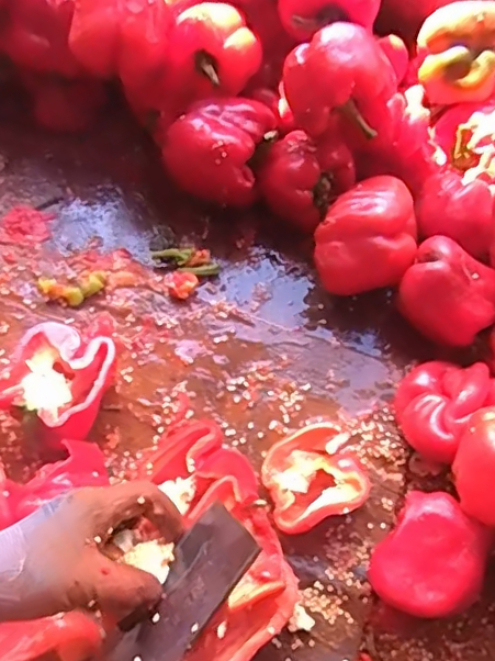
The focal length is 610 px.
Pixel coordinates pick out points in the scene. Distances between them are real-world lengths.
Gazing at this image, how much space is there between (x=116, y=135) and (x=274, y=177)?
0.743 feet

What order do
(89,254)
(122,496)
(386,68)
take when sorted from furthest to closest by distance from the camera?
1. (89,254)
2. (386,68)
3. (122,496)

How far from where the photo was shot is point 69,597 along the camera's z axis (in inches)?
13.45

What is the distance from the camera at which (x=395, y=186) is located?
0.596 metres

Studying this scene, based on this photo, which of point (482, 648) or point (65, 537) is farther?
point (482, 648)

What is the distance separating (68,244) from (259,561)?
1.260 feet

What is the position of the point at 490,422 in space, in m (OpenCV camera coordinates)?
(0.178, 0.068, 0.449)

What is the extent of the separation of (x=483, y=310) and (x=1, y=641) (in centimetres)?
48.3

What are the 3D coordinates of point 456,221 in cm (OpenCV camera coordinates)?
(19.9, -10.4, 59.0)

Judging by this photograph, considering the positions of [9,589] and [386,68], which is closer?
[9,589]

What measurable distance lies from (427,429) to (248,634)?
21.9cm

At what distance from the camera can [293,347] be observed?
60.3cm

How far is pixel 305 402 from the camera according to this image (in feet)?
1.894

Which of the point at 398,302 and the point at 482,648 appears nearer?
the point at 482,648

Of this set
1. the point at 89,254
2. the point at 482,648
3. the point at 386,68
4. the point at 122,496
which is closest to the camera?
the point at 122,496

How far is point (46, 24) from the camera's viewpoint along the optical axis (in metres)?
0.643

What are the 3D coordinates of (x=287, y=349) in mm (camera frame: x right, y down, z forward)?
(39, 19, 601)

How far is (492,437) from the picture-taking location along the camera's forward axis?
43.6 centimetres

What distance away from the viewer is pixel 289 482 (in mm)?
520

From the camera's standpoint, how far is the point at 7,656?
0.441 metres

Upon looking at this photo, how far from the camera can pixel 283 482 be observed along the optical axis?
0.522m

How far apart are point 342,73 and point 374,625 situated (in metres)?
0.465

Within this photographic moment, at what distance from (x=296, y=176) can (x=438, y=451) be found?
29.9 centimetres
